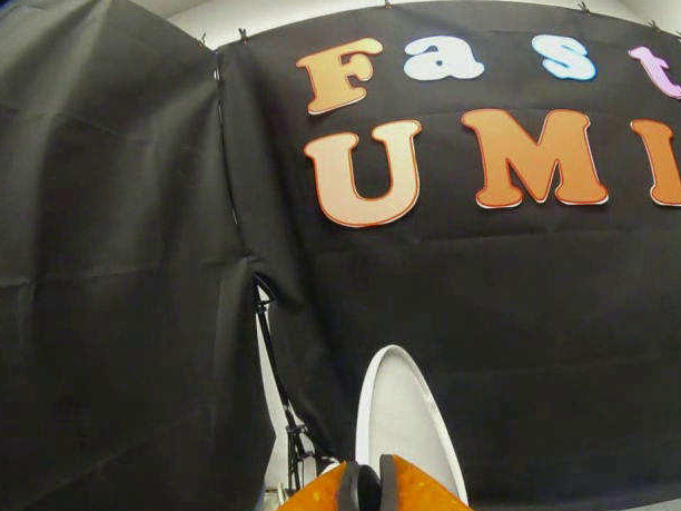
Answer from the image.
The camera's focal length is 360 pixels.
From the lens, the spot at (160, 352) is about 84.0 cm away.
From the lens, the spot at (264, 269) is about 120.8 cm away.
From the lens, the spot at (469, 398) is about 100.4 cm away.
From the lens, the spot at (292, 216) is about 121.4 cm away.
